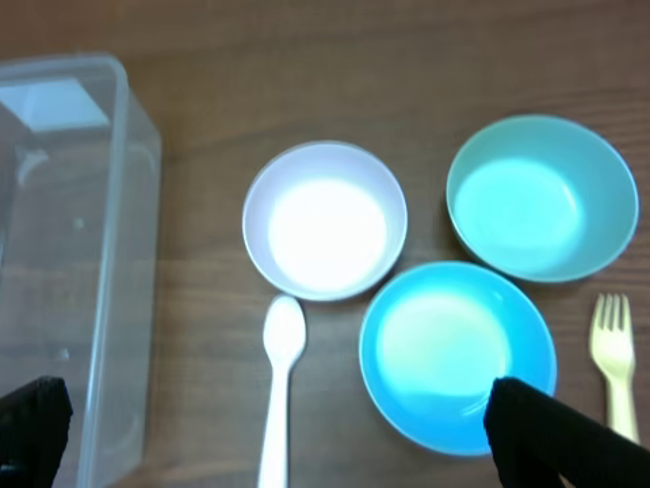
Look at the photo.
- Sideways adjustment for the blue bowl @ (454, 334)? Report lengths in millimeters. Just the number. Positive means left.
= -134
- Distance the end effector must still advance to come level with the blue bowl @ (454, 334)? Report lengths in millimeters. Just the number.
= 195
